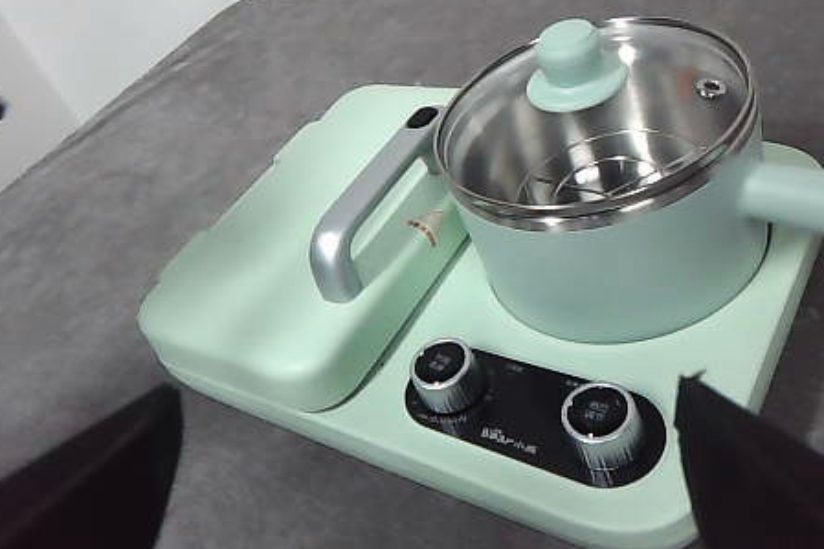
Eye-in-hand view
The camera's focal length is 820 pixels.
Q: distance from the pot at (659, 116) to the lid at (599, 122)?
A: 27 millimetres.
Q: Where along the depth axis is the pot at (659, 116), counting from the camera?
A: 381 millimetres.
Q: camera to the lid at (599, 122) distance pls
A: 390 millimetres.
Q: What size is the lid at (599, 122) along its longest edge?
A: 151 millimetres.
